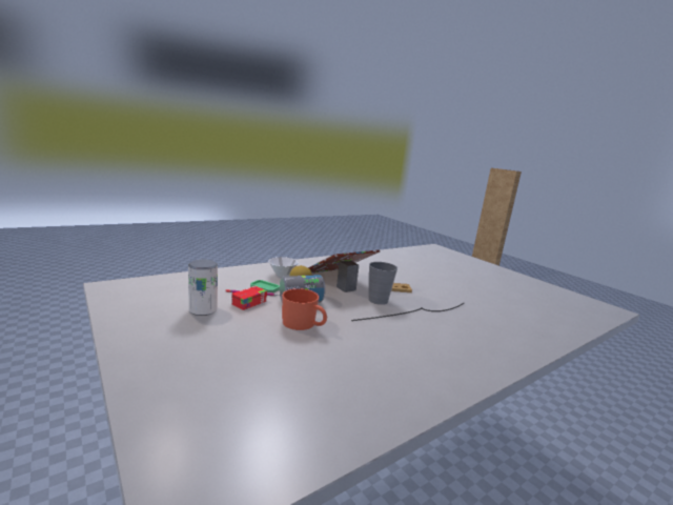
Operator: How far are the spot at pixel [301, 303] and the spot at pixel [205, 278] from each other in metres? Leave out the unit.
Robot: 0.229
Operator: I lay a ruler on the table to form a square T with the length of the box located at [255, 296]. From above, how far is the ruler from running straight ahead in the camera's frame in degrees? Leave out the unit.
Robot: 54
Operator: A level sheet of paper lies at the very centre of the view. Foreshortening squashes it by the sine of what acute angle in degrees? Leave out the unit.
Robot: 16
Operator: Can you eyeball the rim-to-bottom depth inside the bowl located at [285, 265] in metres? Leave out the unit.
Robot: 0.045
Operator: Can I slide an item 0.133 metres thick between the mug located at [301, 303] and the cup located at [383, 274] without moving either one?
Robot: Yep.
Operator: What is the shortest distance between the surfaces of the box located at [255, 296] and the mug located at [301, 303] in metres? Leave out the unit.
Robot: 0.094
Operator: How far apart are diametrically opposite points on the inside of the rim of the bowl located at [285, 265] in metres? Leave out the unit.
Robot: 0.089
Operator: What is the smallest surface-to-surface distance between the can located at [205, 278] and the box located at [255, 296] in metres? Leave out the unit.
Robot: 0.039
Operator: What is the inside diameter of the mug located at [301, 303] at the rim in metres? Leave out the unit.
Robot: 0.082
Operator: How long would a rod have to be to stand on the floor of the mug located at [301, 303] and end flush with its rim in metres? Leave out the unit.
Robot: 0.064
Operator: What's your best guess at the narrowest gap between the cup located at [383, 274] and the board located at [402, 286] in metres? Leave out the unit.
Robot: 0.059
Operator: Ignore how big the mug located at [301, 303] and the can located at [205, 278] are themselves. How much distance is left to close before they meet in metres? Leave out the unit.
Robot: 0.160
